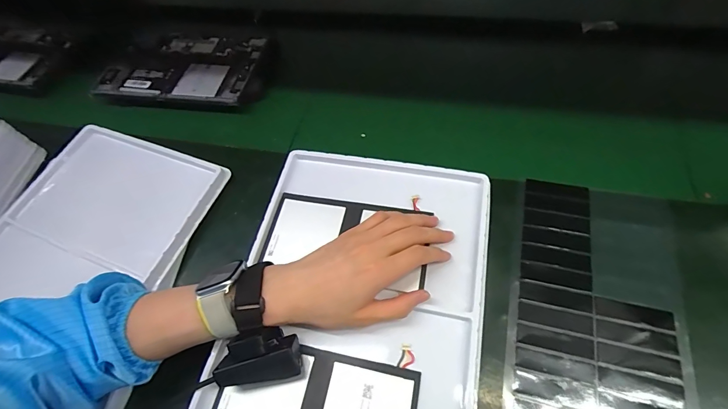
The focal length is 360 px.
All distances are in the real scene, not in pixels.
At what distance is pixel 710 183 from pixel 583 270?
0.656ft

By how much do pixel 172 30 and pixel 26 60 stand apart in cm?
24.5

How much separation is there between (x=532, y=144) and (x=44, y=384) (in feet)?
1.87

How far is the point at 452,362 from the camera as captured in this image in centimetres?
32.6

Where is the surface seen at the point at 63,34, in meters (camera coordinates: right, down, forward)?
(-0.542, -0.308, 0.652)

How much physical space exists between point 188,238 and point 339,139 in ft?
0.76

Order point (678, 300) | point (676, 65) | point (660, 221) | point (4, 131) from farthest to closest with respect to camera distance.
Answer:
1. point (676, 65)
2. point (4, 131)
3. point (660, 221)
4. point (678, 300)

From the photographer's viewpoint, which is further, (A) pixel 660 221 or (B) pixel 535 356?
(A) pixel 660 221

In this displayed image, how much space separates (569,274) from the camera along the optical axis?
14.91 inches

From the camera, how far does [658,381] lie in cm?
32.1

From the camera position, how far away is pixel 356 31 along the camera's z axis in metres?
0.67

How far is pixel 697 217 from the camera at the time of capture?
390mm

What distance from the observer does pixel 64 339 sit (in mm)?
301

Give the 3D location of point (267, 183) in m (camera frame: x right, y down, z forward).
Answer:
(-0.127, -0.027, 0.476)

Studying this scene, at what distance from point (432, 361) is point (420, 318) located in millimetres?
38

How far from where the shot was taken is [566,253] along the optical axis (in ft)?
1.28

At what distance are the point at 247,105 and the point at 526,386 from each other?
50.2cm

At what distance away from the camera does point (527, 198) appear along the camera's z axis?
42.4cm

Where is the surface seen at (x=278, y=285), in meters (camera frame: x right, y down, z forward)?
(-0.075, 0.072, 0.319)

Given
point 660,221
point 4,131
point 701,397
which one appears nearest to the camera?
point 701,397

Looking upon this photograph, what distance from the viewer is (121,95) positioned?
0.56 meters

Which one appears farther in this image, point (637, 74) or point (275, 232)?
point (637, 74)
